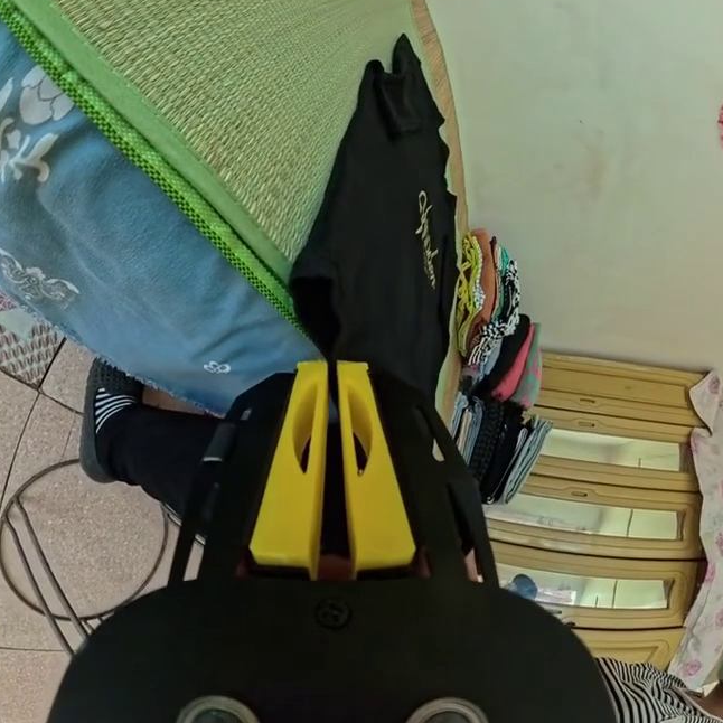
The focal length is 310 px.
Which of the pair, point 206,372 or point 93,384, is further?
point 93,384

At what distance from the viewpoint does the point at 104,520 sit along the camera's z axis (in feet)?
1.636

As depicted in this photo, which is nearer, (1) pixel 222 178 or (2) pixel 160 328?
(1) pixel 222 178

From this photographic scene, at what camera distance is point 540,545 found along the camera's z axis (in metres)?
1.318

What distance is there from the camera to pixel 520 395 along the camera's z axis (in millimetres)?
1297

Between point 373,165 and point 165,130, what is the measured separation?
24.9 cm

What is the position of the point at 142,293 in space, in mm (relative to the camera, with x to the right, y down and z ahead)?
(-132, -43, 160)

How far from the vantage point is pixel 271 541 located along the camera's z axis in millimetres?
60

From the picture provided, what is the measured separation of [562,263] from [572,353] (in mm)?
771

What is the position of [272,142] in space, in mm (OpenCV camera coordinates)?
(-47, -125, 150)

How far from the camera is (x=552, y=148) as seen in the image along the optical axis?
798 millimetres

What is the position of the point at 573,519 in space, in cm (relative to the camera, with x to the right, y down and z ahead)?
(115.1, 81.4, 134.1)

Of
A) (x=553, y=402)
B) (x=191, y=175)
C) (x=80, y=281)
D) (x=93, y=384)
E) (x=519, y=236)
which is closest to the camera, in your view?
(x=191, y=175)

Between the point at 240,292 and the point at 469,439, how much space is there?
3.949 ft

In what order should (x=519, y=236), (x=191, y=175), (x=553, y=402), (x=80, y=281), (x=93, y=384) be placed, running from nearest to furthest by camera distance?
(x=191, y=175), (x=80, y=281), (x=93, y=384), (x=519, y=236), (x=553, y=402)

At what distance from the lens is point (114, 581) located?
1.644 feet

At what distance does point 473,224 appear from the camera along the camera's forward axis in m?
1.193

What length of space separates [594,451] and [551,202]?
1303 millimetres

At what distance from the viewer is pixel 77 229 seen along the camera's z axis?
4.49 inches

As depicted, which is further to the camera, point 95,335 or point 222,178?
point 95,335

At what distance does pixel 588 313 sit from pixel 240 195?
1788mm

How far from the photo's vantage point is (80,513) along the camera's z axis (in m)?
0.445

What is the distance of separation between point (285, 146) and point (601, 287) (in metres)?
1.603
